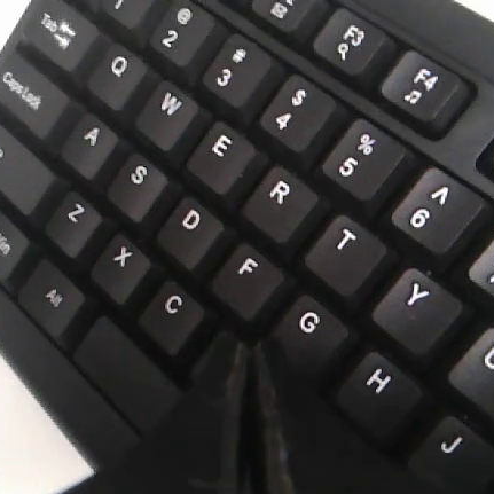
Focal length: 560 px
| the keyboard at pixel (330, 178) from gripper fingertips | 54 mm |
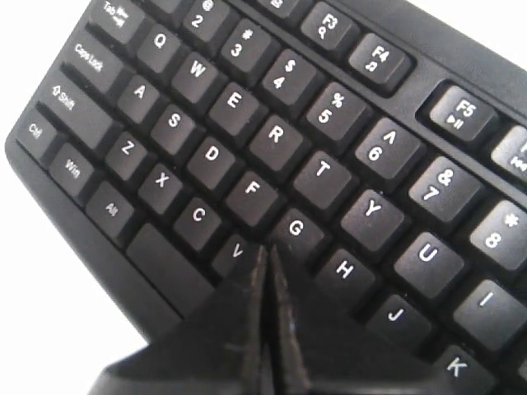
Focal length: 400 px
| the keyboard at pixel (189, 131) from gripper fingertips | 62 mm |
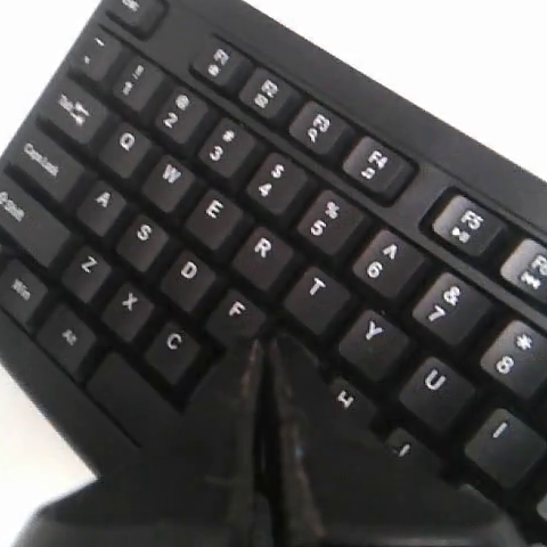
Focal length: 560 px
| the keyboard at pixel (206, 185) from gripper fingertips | 75 mm |
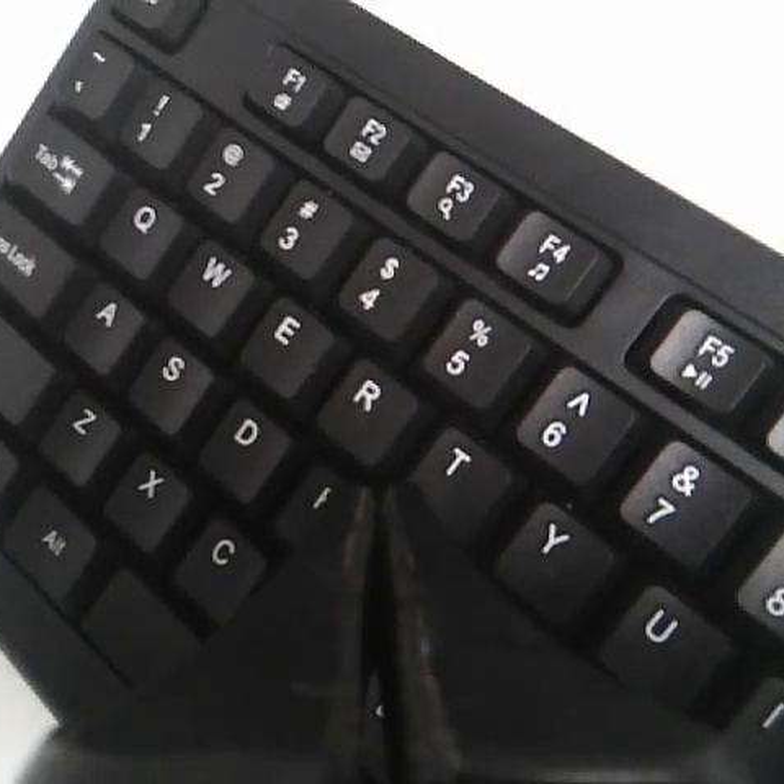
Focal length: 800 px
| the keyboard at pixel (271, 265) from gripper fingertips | 61 mm |
